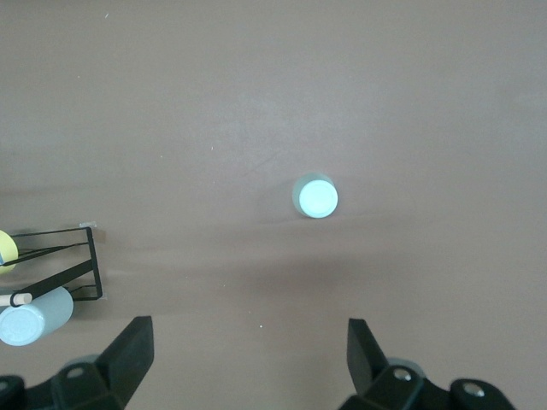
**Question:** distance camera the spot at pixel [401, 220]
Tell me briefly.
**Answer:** The spot at pixel [401, 220] sits about 564mm away.

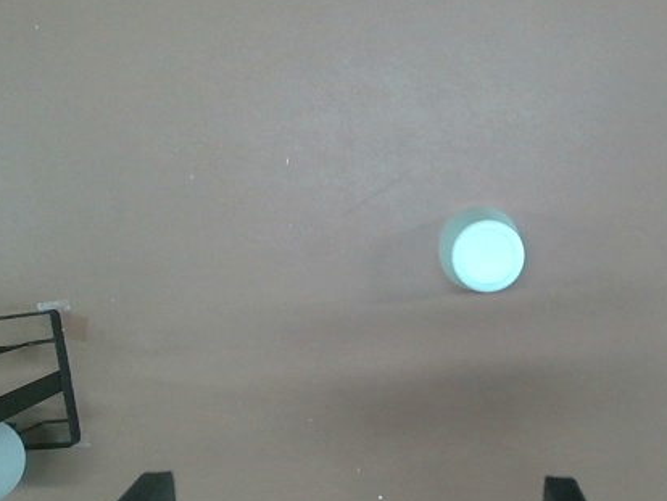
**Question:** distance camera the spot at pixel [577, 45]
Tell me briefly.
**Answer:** The spot at pixel [577, 45] sits about 526mm away.

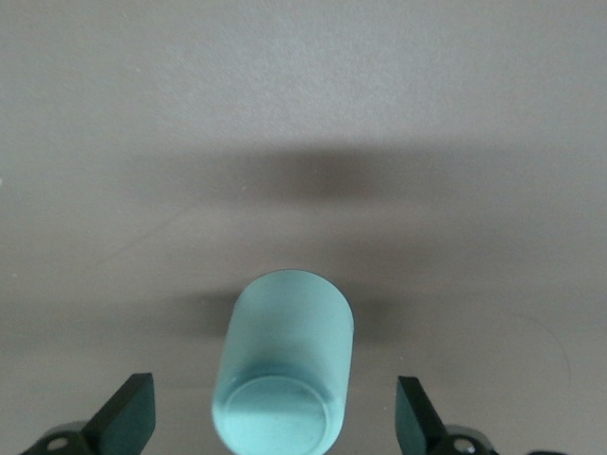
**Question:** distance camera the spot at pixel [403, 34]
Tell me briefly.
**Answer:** The spot at pixel [403, 34] sits about 206mm away.

